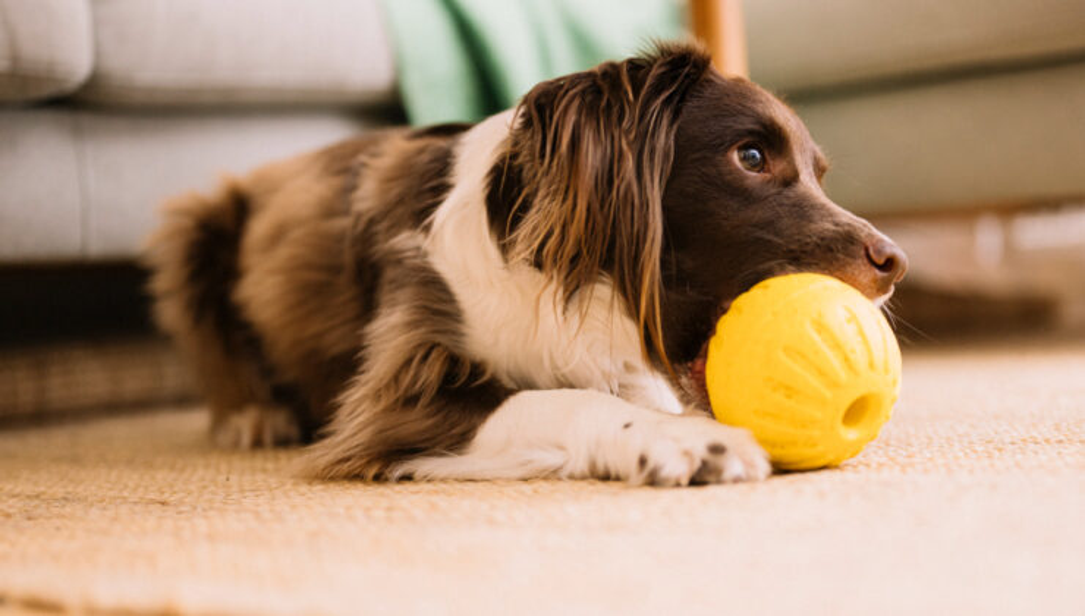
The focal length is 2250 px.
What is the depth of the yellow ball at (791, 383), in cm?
110.1
